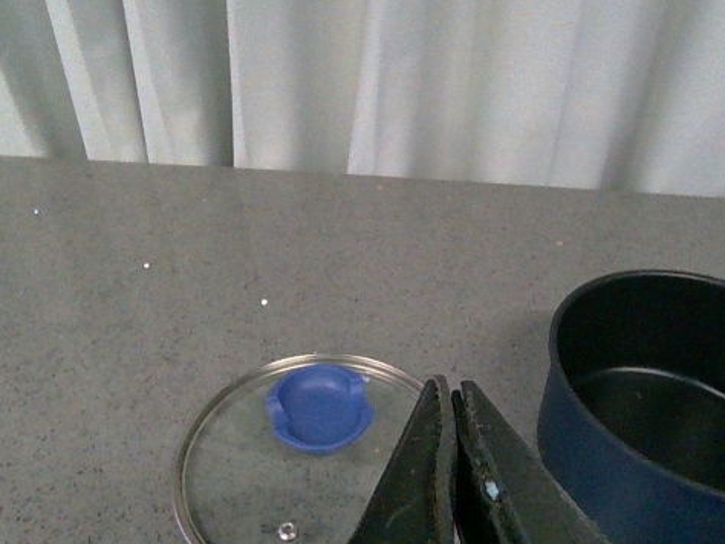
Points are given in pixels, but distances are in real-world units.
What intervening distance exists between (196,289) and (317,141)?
0.819ft

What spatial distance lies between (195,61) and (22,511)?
455mm

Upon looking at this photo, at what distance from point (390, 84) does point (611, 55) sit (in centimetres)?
21.5

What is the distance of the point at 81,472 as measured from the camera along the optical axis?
35.6 centimetres

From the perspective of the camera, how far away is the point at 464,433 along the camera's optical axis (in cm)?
8.3

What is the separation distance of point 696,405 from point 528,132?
0.336 metres

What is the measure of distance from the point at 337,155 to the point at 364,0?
16.9 centimetres

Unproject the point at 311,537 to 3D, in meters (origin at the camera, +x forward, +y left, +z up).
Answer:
(0.318, 0.026, -0.138)

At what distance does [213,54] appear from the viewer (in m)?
0.639

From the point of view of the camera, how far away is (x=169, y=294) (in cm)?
50.4

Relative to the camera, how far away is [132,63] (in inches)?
25.64

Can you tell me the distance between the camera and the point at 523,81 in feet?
1.956

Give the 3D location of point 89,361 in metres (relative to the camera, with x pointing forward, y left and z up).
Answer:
(0.437, 0.192, -0.063)

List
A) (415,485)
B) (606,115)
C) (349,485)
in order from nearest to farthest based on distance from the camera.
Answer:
(415,485) < (349,485) < (606,115)

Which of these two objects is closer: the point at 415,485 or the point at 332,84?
the point at 415,485

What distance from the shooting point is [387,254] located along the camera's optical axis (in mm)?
552

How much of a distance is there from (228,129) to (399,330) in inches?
14.47

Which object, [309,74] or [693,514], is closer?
[693,514]

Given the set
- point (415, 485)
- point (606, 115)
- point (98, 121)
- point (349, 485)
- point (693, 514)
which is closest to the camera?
point (415, 485)

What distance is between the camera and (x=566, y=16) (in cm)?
55.2

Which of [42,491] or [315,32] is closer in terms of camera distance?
[42,491]

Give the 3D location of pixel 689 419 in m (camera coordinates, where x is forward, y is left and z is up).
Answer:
(0.380, -0.210, -0.095)

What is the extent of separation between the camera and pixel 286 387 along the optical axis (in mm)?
335
